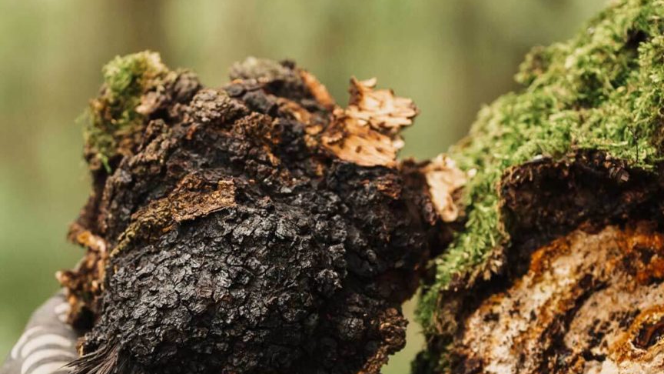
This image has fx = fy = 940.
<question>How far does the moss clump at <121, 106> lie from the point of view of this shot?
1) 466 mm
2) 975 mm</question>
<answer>1)</answer>
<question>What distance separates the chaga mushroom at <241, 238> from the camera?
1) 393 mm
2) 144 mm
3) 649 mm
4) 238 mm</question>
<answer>1)</answer>
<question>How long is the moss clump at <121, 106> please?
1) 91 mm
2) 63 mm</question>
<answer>2)</answer>
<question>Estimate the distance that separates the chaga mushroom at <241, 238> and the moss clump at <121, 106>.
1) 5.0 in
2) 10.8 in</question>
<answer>1)</answer>
